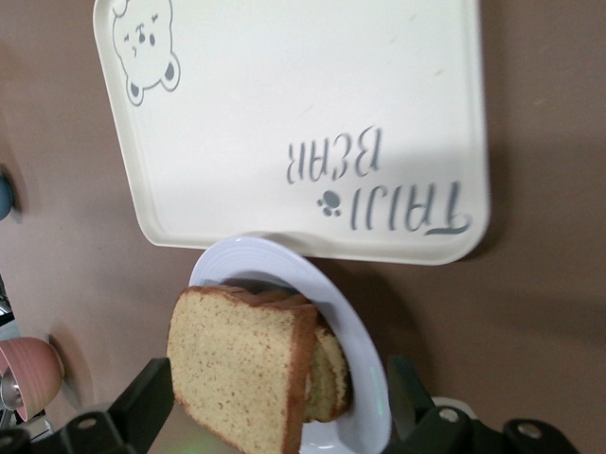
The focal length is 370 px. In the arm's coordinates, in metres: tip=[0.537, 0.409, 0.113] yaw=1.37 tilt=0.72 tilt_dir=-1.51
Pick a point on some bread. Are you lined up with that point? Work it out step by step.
Bread: at (241, 364)
Spot straight below the gripper: (396, 278)
Error right in the image ~ -0.082 m
Error up in the image ~ -0.067 m
Image right, in the arm's axes = (cos(yaw), sin(yaw)) = (cos(1.37), sin(1.37)) = (0.199, 0.980)
Image up, in the arm's axes = (-sin(yaw), cos(yaw)) = (-0.980, 0.199)
Move = error right * image right + error up * image up = -0.082 * (0.199, 0.980) + (-0.067) * (-0.980, 0.199) = (0.049, -0.094) m
Goal = tip + move = (0.537, 0.409) + (0.049, -0.094) = (0.586, 0.315) m
Distance to move = sqrt(0.049**2 + (-0.094)**2) = 0.106 m
Lined up (within 0.02 m)? 0.106 >= 0.02, so no
